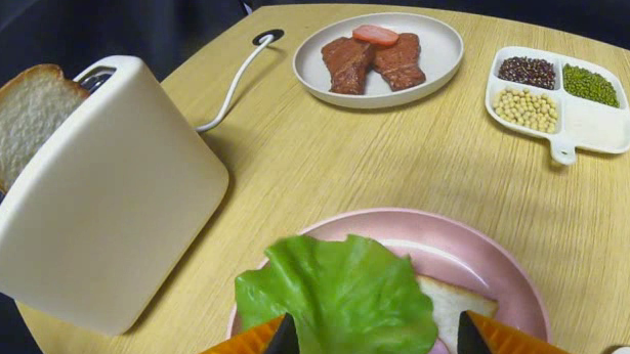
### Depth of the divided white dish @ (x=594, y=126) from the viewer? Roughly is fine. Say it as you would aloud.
twenty-three centimetres

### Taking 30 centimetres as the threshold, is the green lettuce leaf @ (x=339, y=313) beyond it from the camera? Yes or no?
no

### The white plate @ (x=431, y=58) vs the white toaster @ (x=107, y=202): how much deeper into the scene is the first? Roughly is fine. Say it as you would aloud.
seventeen centimetres

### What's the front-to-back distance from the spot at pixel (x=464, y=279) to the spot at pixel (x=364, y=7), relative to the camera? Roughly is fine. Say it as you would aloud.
thirty-five centimetres

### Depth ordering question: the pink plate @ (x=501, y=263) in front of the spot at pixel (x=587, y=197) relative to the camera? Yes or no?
yes

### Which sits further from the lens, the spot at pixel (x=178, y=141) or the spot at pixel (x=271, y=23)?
the spot at pixel (x=271, y=23)

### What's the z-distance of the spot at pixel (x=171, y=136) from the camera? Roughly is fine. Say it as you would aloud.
twenty-four centimetres

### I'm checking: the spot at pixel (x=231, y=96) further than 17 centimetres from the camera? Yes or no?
yes

